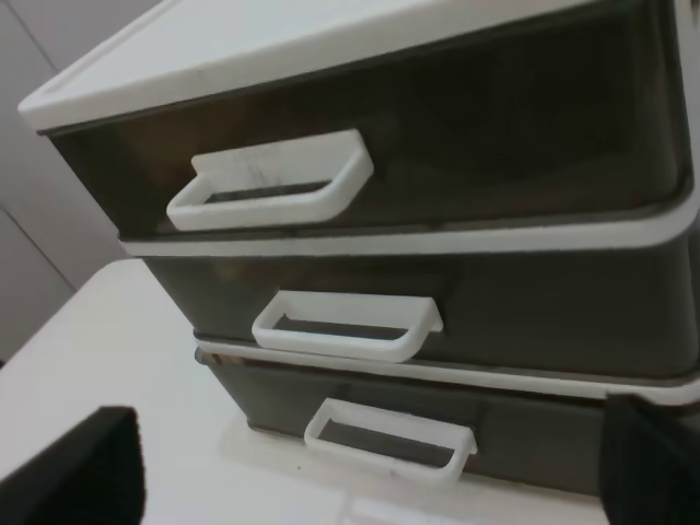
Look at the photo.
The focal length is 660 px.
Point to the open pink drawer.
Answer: I can't tell, because I don't see any open pink drawer.
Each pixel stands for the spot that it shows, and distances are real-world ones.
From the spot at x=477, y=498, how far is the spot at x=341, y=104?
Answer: ~26.8 cm
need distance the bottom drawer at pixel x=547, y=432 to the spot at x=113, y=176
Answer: My estimate is 25.9 cm.
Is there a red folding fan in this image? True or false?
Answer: False
